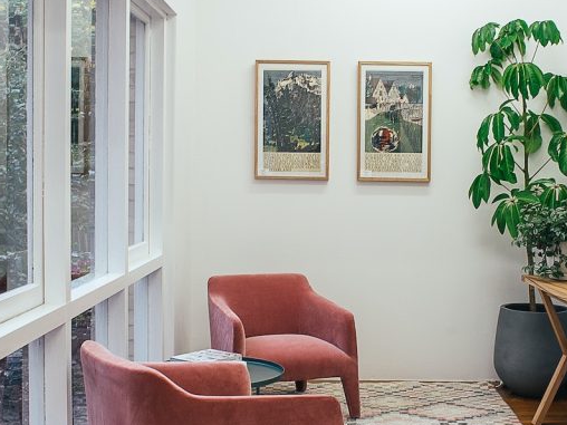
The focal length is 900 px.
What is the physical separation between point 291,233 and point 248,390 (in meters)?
2.83

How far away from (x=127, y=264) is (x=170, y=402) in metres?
1.46

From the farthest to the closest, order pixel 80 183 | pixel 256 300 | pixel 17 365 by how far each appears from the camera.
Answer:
pixel 256 300
pixel 80 183
pixel 17 365

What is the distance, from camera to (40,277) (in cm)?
306

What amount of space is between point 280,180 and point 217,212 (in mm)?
462

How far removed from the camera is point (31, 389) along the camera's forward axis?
3.06m

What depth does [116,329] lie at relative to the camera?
4055mm

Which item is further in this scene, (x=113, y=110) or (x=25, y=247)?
(x=113, y=110)

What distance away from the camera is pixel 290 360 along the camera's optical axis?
4623 mm

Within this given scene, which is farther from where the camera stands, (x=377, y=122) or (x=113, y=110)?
(x=377, y=122)

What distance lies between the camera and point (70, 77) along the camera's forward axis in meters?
3.27

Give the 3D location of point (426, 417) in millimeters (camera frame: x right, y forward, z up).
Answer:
(788, 4877, -1128)

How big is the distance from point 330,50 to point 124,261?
236 centimetres

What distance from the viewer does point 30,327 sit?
2.77 meters

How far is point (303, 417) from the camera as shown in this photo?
115 inches

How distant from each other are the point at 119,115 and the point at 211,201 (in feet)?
6.18

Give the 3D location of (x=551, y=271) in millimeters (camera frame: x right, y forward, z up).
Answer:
(1468, 4827, -323)

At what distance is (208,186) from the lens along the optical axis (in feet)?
19.2

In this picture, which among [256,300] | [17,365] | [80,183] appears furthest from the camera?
[256,300]

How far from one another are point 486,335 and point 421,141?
4.37ft

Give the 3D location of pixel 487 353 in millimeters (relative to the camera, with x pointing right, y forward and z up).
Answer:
(1326, 5761, -915)

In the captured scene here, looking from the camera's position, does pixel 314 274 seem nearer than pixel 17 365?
No

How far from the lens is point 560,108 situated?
223 inches
